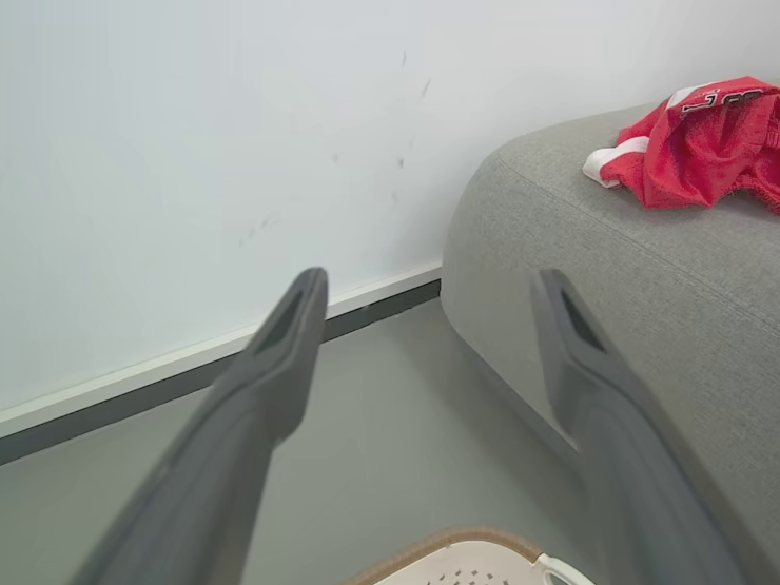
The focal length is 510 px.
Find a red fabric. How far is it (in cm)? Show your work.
Location: (768, 145)
Endpoints: (732, 190), (738, 78)
Size in the image = sqrt((738 - 732)^2 + (190 - 78)^2) = 112 px
Physical size ≈ 8.7 cm
Distance = focal length * physical size / size in the image = 510 * 8.7 / 112 = 39.6 cm
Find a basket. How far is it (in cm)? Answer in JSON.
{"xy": [473, 578], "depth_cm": 40.9}
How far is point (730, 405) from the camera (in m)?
0.357
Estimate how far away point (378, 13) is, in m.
0.531
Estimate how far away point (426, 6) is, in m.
0.557
